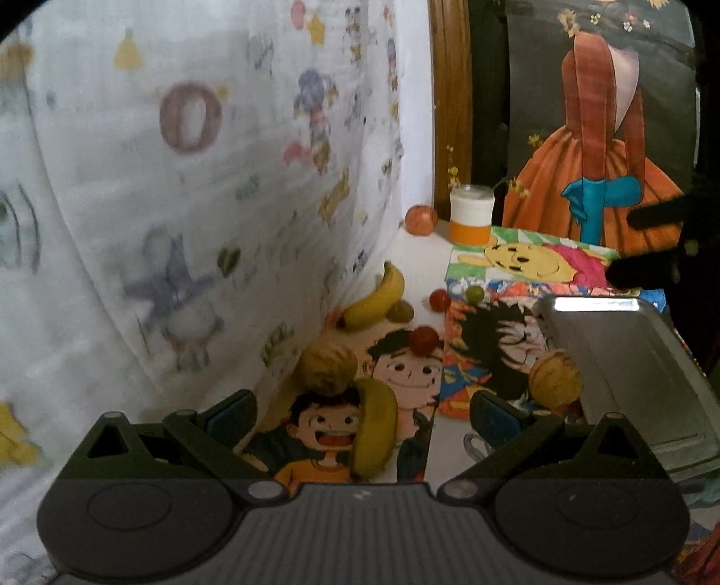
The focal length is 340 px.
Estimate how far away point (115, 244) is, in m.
0.098
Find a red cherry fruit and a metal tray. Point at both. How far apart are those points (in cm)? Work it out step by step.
Red cherry fruit: at (423, 342), depth: about 32.8 cm
Metal tray: at (638, 372), depth: about 27.9 cm
Offset in the image plane: about 25.6 cm
Depth offset = 32.8 - 27.9 = 4.9 cm
Straight-line distance = sqrt(offset in the image plane^2 + depth offset^2) = sqrt(25.6^2 + 4.9^2) = 26.1 cm
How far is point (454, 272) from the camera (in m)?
0.495
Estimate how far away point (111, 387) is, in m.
0.103
